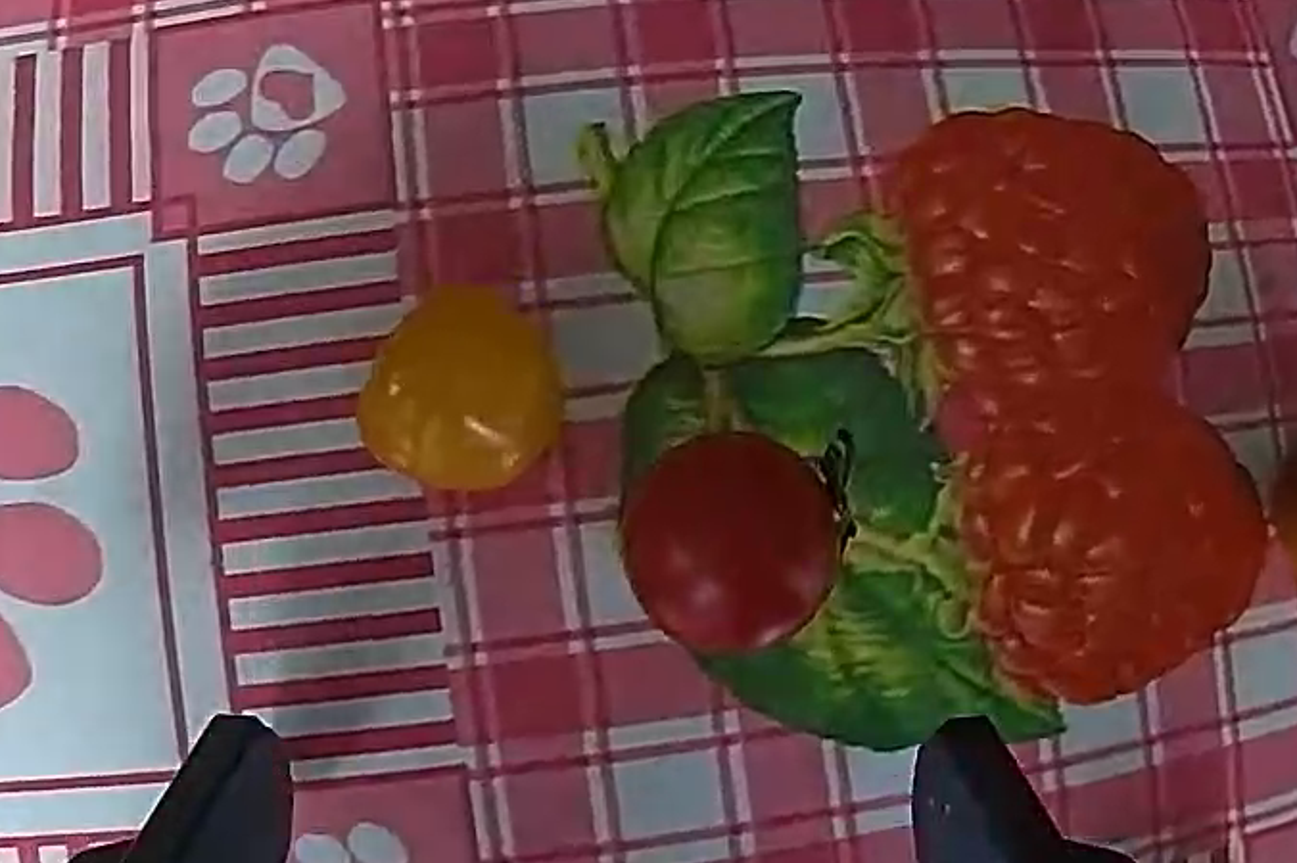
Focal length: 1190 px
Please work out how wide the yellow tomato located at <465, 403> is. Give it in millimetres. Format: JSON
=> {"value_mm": 20}
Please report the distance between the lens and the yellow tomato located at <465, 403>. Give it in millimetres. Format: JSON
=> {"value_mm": 118}
